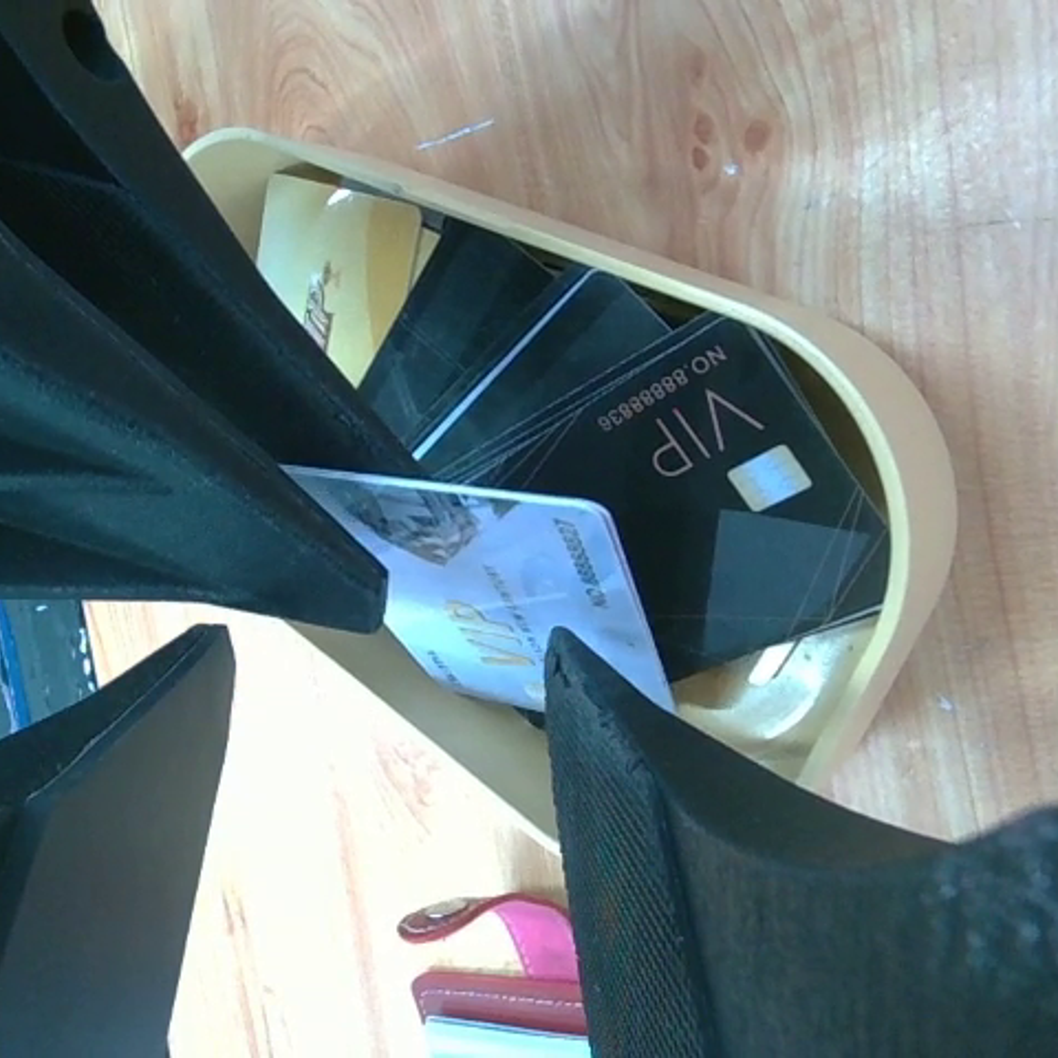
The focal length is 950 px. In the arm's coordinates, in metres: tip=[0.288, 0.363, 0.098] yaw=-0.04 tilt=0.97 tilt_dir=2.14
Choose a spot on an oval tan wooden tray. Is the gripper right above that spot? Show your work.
Oval tan wooden tray: at (792, 717)
Where the gripper would land: (456, 625)
Offset right in the picture ≈ 0.046 m
Offset up in the picture ≈ -0.016 m
Picture right, in the arm's axes = (cos(yaw), sin(yaw)) = (cos(-0.04), sin(-0.04)) = (0.999, -0.040)
Picture up, in the arm's axes = (-sin(yaw), cos(yaw)) = (0.040, 0.999)
Move = offset right · picture right + offset up · picture up = 0.046 · (0.999, -0.040) + (-0.016) · (0.040, 0.999) = (0.045, -0.018) m
New position = tip + move = (0.288, 0.363) + (0.045, -0.018) = (0.333, 0.345) m
Distance to move = √(0.045² + (-0.018)²) = 0.048 m
Lined up (within 0.02 m)? 0.048 ≥ 0.02, so no
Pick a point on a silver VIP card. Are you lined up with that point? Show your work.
Silver VIP card: at (505, 563)
Where the gripper would land: (456, 625)
Offset right in the picture ≈ 0.021 m
Offset up in the picture ≈ 0.015 m
Picture right, in the arm's axes = (cos(yaw), sin(yaw)) = (cos(-0.04), sin(-0.04)) = (0.999, -0.040)
Picture up, in the arm's axes = (-sin(yaw), cos(yaw)) = (0.040, 0.999)
Move = offset right · picture right + offset up · picture up = 0.021 · (0.999, -0.040) + 0.015 · (0.040, 0.999) = (0.022, 0.014) m
New position = tip + move = (0.288, 0.363) + (0.022, 0.014) = (0.310, 0.377) m
Distance to move = √(0.022² + 0.014²) = 0.026 m
Lined up (within 0.02 m)? 0.026 ≥ 0.02, so no
